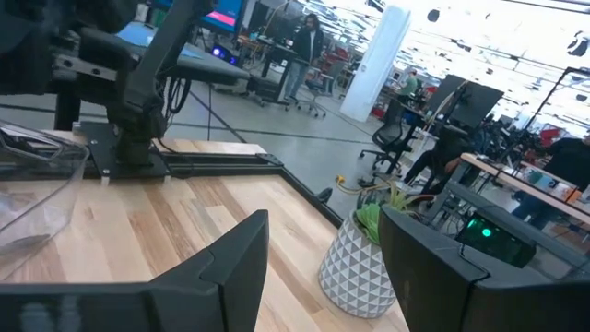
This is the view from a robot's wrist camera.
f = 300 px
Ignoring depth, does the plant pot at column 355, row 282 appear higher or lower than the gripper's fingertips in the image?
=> Lower
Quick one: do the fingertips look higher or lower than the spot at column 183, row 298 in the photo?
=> Higher
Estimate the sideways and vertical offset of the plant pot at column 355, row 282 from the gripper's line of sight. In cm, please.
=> Right: 7.6 cm and down: 26.0 cm
